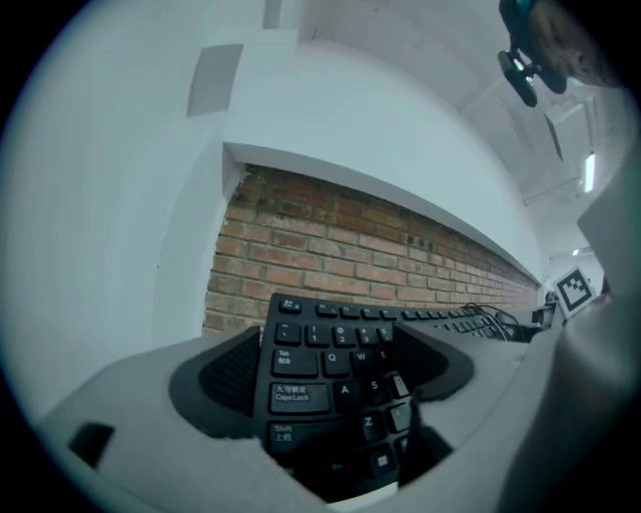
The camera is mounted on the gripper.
What's the depth of pixel x=301, y=164 in this frame?
1) 42.1 cm
2) 106.2 cm
3) 66.9 cm
4) 168.8 cm
=> 1
From where this photo was taken, how far away is pixel x=230, y=140?
1) 32.9 cm
2) 15.9 cm
3) 68.3 cm
4) 141.6 cm
=> 1
Say how far pixel x=226, y=346 is from pixel x=435, y=179.
1) 37.7 cm
2) 74.2 cm
3) 146.1 cm
4) 19.2 cm
=> 2
